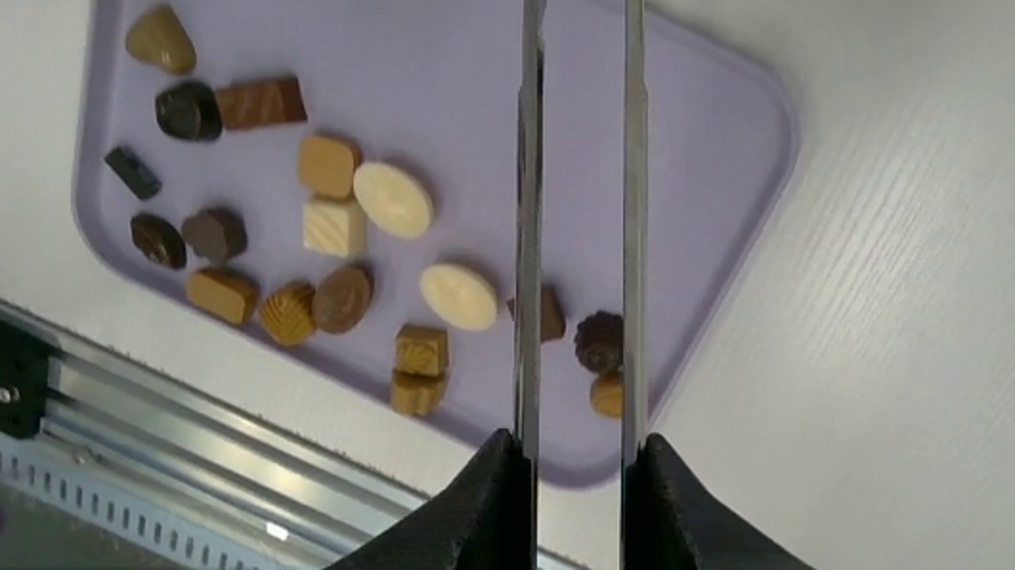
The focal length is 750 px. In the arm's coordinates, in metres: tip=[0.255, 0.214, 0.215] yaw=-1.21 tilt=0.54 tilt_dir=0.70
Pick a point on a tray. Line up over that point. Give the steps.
Tray: at (402, 54)
Spot straight below the gripper: (673, 235)
Error right in the picture ≈ -0.120 m
Error up in the picture ≈ 0.074 m
Picture right, in the arm's axes = (cos(yaw), sin(yaw)) = (cos(-1.21), sin(-1.21)) = (0.353, -0.936)
Picture up, in the arm's axes = (-sin(yaw), cos(yaw)) = (0.936, 0.353)
Move = error right · picture right + error up · picture up = -0.120 · (0.353, -0.936) + 0.074 · (0.936, 0.353) = (0.027, 0.138) m
Target = tip + move = (0.255, 0.214) + (0.027, 0.138) = (0.282, 0.352) m
Length of the move = √(0.027² + 0.138²) = 0.141 m
Lined up to begin with (within 0.02 m)? 0.141 ≥ 0.02, so no
